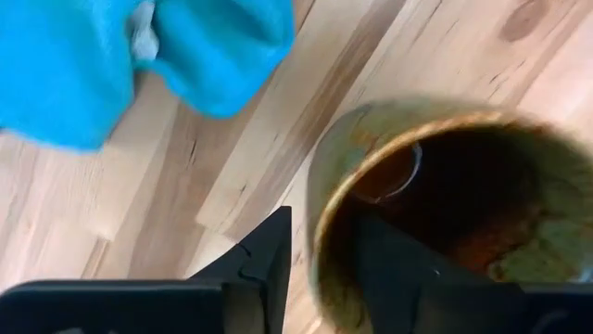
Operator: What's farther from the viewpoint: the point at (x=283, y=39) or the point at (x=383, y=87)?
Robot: The point at (x=383, y=87).
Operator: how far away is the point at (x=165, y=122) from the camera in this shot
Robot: 0.196 m.
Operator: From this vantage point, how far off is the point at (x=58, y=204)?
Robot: 0.214 m.
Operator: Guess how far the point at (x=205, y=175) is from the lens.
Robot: 0.210 m.
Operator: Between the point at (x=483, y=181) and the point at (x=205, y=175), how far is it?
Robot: 0.169 m.
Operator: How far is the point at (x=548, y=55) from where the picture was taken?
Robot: 0.187 m.
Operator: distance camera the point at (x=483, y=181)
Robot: 0.151 m.
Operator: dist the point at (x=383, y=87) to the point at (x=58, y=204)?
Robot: 0.241 m.
